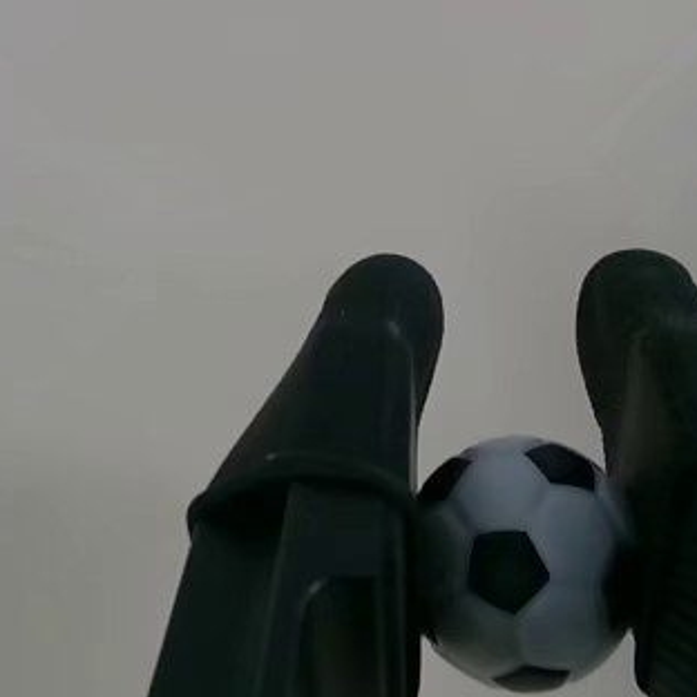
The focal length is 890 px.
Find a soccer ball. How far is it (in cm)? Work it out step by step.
Pixel: (519, 559)
Endpoints: (526, 438), (526, 691)
Size in the image = 691 - 438 = 253 px
Physical size ≈ 2.0 cm
Depth = focal length × physical size / size in the image = 890 × 2.0 / 253 = 7.0 cm
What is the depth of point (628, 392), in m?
0.078
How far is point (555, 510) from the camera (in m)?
0.071
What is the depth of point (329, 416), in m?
0.066
